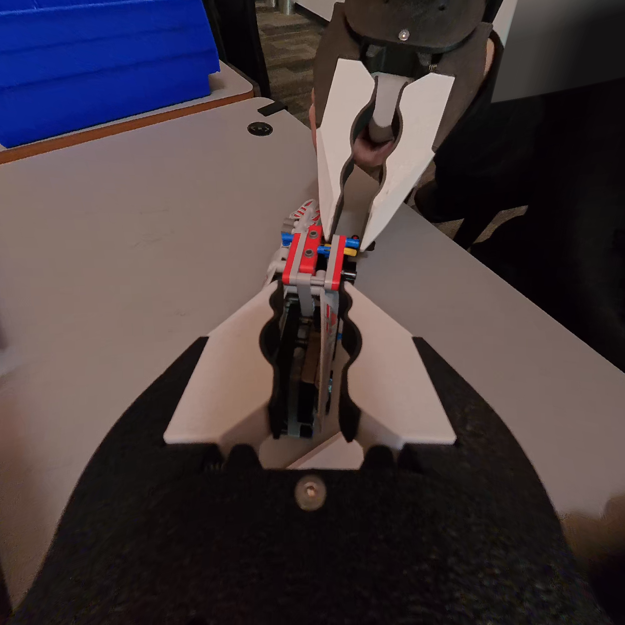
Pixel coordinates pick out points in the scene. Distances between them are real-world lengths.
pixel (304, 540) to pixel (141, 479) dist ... 0.04 metres.
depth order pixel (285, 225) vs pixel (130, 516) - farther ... Pixel (285, 225).
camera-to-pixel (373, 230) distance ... 0.15 metres.
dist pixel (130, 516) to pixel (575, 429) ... 0.30 metres.
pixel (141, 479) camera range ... 0.06 metres.
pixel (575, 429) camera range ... 0.21 metres.
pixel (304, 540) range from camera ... 0.04 metres.
